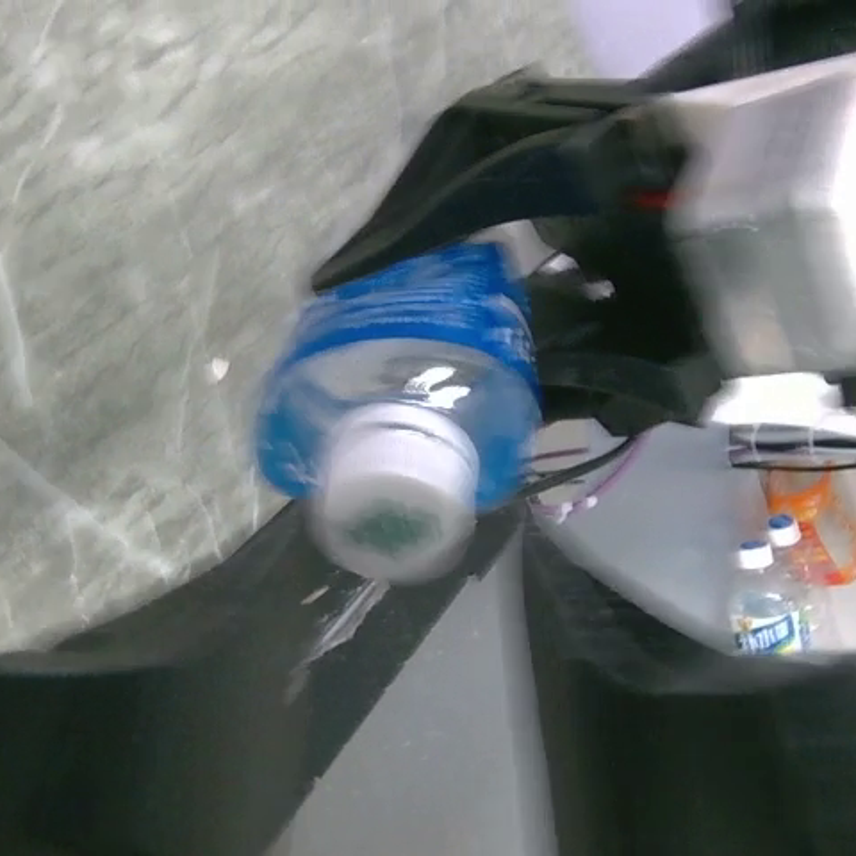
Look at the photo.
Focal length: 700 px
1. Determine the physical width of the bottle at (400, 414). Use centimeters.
7 centimeters
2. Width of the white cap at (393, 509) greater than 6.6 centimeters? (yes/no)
no
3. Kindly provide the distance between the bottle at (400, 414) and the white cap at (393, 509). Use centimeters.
2 centimeters
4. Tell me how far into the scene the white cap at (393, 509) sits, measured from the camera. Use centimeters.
13 centimeters
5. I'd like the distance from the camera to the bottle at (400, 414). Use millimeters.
139 millimeters
